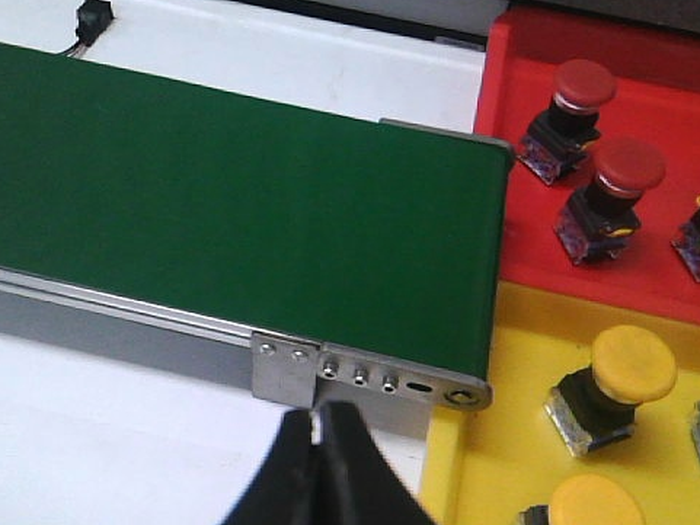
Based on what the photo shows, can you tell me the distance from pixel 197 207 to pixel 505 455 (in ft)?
0.675

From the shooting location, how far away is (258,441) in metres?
0.372

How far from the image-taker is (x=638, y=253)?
46.2 cm

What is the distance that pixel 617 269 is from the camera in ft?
1.488

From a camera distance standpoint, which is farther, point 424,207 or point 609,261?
point 609,261

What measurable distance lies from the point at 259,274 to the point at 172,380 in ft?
0.286

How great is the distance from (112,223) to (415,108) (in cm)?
25.4

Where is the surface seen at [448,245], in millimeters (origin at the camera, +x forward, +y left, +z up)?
(370, -51, 9)

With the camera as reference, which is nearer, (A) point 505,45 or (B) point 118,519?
(B) point 118,519

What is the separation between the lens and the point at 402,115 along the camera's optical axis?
1.700ft

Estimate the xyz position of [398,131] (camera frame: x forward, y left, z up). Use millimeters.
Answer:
(413, -27, 75)

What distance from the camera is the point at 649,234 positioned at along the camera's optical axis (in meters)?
0.472

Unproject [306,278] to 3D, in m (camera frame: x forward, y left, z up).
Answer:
(0.350, 0.021, -0.008)

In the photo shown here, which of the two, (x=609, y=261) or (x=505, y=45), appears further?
(x=505, y=45)

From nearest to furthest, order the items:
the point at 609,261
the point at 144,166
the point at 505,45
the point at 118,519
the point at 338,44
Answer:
1. the point at 118,519
2. the point at 144,166
3. the point at 609,261
4. the point at 505,45
5. the point at 338,44

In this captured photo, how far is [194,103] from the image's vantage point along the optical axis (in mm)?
409

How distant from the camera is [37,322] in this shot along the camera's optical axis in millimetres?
397

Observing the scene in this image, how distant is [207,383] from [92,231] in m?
0.102

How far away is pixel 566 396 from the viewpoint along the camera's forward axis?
0.371 meters

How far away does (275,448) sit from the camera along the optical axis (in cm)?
9.7

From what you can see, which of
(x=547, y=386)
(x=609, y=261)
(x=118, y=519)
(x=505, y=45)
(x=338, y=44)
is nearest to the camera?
(x=118, y=519)

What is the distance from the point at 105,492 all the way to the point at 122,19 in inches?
14.49

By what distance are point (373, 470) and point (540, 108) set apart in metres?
0.482
